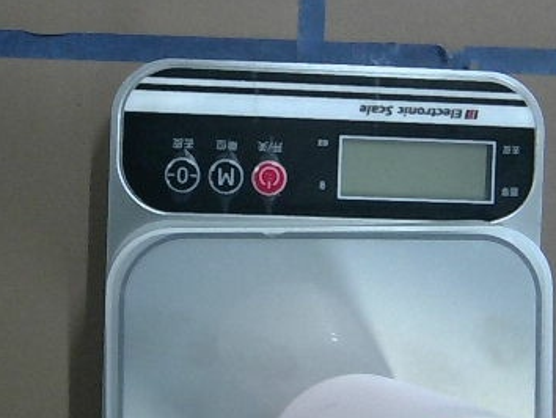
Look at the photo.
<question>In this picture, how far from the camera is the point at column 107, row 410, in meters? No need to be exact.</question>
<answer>~0.23 m</answer>
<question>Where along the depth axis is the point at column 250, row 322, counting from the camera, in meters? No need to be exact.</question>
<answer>~0.23 m</answer>
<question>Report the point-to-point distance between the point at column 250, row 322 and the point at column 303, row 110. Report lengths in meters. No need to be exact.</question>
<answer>~0.07 m</answer>
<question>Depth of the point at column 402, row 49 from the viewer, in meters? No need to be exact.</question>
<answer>~0.27 m</answer>
